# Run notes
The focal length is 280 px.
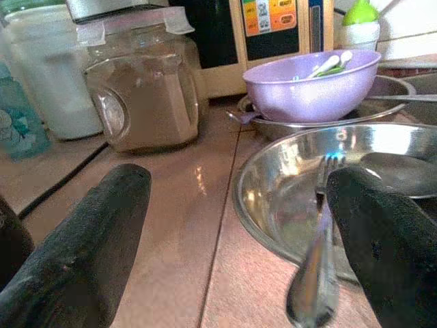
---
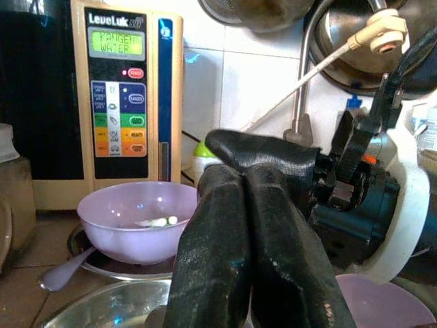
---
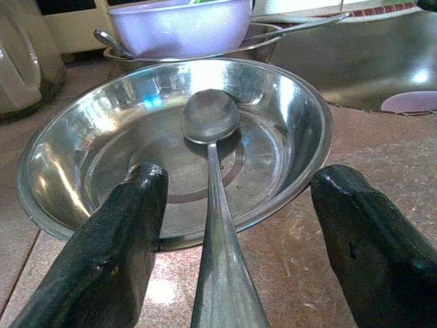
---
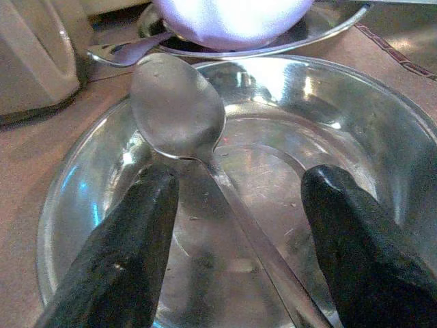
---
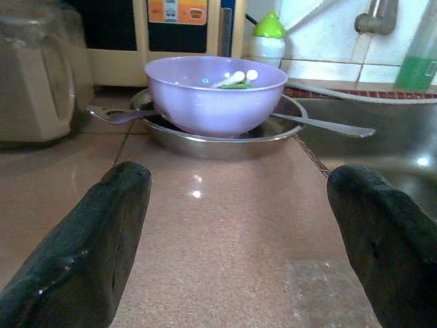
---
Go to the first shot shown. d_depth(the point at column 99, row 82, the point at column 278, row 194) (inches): 3.2
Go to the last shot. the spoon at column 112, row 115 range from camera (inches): 8.4
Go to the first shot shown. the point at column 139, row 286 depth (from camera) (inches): 6.6
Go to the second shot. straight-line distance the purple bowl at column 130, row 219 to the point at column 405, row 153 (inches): 12.0
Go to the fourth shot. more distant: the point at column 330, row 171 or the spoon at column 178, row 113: spoon at column 178, row 113
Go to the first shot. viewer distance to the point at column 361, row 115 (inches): 11.2
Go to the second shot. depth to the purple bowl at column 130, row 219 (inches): 13.7
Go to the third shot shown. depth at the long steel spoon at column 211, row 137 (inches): 6.8
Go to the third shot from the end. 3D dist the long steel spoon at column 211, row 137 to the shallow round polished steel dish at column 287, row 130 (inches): 1.9
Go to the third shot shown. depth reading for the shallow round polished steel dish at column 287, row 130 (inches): 6.7
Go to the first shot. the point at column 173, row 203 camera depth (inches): 9.3
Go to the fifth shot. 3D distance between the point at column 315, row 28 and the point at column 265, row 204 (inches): 17.2
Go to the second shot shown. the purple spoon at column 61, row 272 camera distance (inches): 8.4
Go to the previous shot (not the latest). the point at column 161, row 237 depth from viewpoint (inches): 3.0
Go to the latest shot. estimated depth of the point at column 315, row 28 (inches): 20.0
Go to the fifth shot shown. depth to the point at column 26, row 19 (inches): 7.9
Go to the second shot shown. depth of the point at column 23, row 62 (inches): 13.1
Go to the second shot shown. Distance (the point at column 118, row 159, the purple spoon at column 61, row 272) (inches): 7.7
